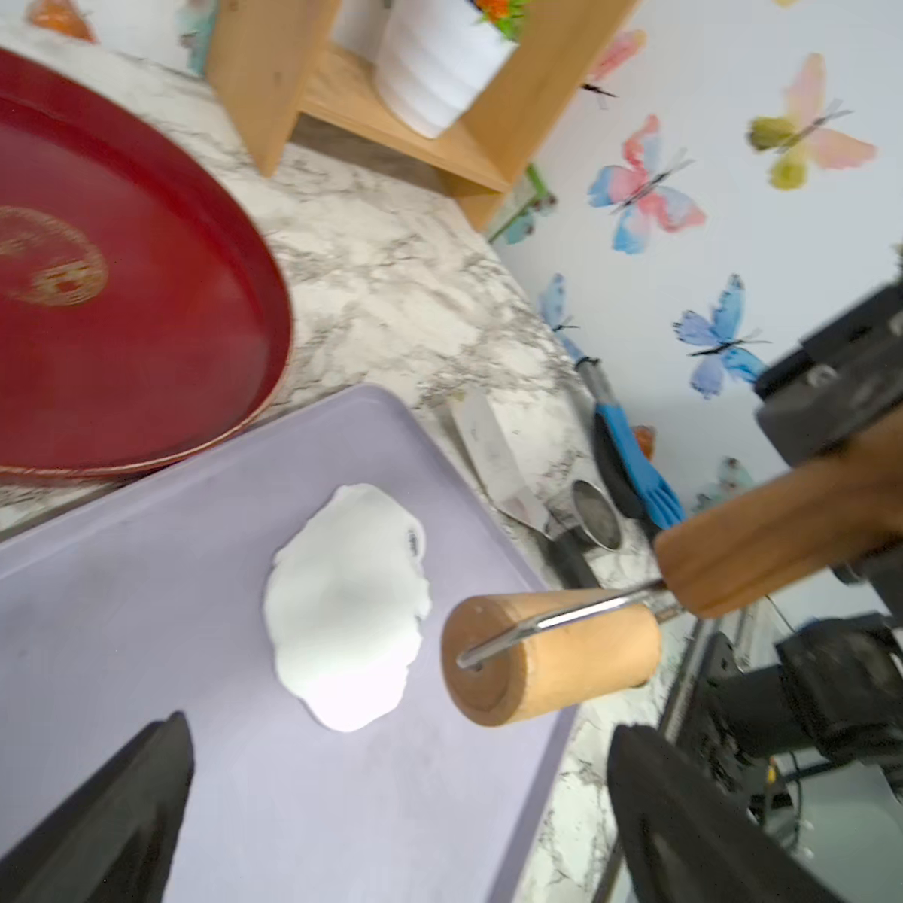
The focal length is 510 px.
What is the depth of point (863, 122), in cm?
53.8
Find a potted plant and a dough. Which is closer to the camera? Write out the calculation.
Potted plant: at (448, 42), depth ≈ 48.6 cm
Dough: at (348, 600), depth ≈ 29.6 cm
Depths: 29.6 < 48.6
Closer to the camera: dough
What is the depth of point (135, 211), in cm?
35.4
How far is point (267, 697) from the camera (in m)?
0.24
